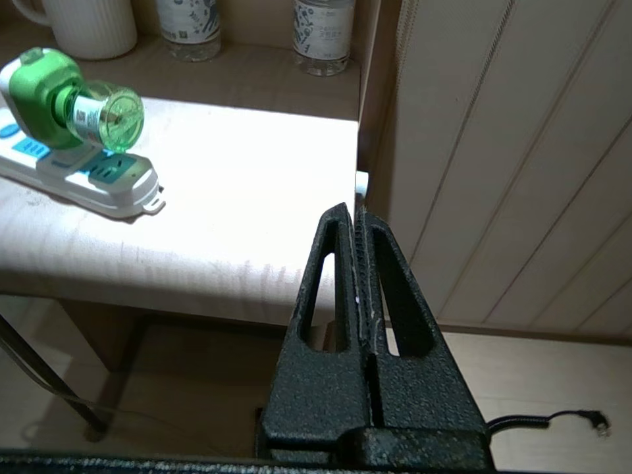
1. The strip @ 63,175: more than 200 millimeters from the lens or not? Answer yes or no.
yes
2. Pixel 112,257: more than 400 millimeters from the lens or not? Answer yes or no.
no
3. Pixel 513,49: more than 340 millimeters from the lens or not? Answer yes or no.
yes
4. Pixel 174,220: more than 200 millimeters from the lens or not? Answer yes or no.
yes
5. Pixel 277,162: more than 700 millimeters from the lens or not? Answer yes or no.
no
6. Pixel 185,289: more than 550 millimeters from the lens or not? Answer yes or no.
no
